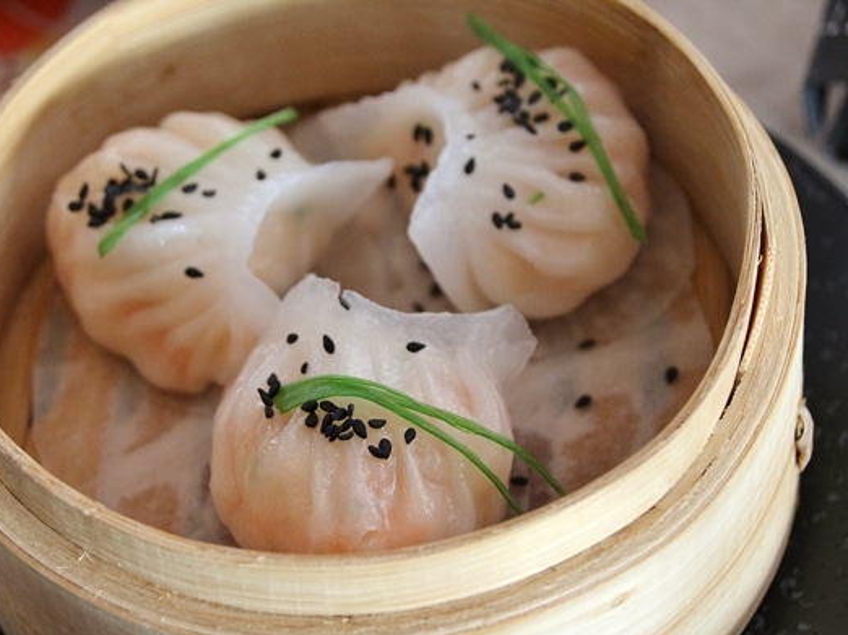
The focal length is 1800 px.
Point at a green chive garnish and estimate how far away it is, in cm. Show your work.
Pixel: (413, 418)
Opposite edges: (283, 385), (562, 489)
Size in the image = sqrt((562 - 283)^2 + (489 - 385)^2) = 298 px
Real size ≈ 4.6 cm
Depth = focal length * real size / size in the image = 1800 * 4.6 / 298 = 27.8 cm
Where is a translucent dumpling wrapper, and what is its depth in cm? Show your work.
Pixel: (501, 177)
Opposite edges: (328, 109), (637, 246)
Size in the image = sqrt((637 - 328)^2 + (246 - 109)^2) = 338 px
Real size ≈ 6.1 cm
Depth = focal length * real size / size in the image = 1800 * 6.1 / 338 = 32.5 cm
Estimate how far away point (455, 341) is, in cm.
30.2
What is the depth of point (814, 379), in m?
0.322
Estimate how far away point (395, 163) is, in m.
0.345
